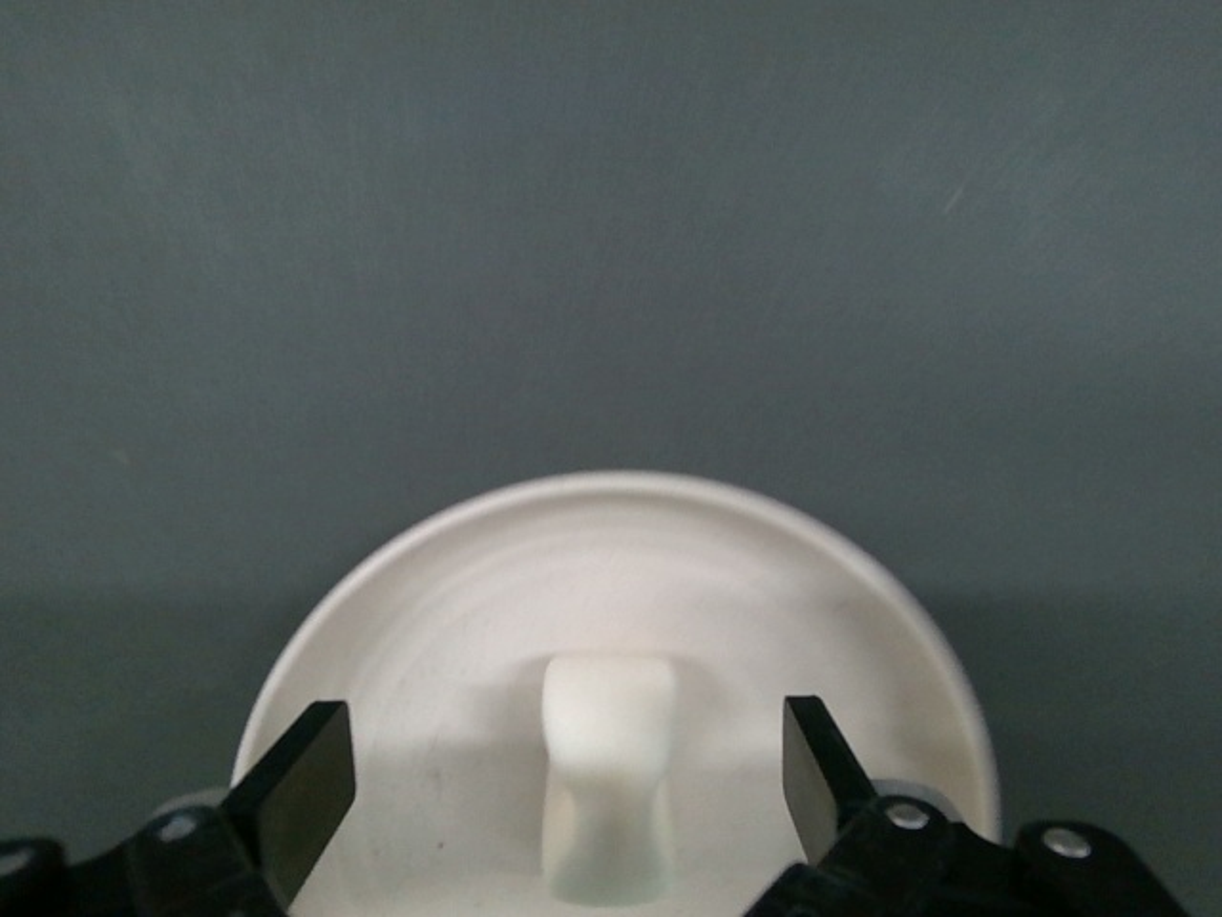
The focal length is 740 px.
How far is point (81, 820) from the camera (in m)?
0.21
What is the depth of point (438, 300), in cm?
20.2
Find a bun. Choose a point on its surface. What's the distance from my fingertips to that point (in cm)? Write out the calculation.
Where the fingertips would meet: pixel (570, 746), depth ≈ 16.4 cm
Bun: pixel (610, 791), depth ≈ 19.8 cm
Forward = object depth - fingertip depth = 19.8 - 16.4 = 3.4 cm
Right of the fingertips ≈ 0.8 cm
Down from the fingertips ≈ 2.5 cm
Distance = √(forward² + right² + down²) = √(3.4² + 0.8² + 2.5²) = 4.3 cm
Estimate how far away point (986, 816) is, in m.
0.19
